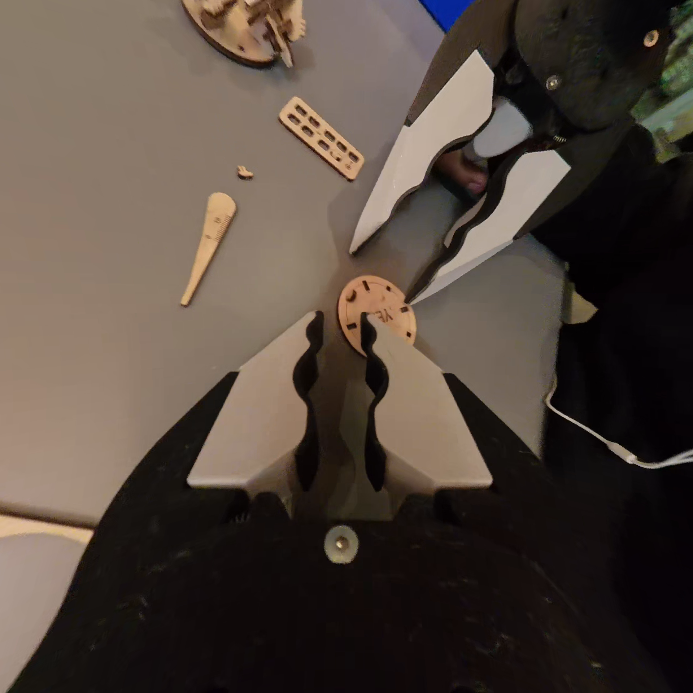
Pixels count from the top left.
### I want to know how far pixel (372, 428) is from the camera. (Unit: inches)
3.0 in

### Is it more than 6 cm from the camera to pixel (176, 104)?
Yes

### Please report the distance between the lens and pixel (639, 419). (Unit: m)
0.201 m

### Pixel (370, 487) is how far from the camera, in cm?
14.8 cm

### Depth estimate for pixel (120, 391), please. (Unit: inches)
4.3 in

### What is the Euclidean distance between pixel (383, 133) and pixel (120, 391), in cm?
23.0 cm

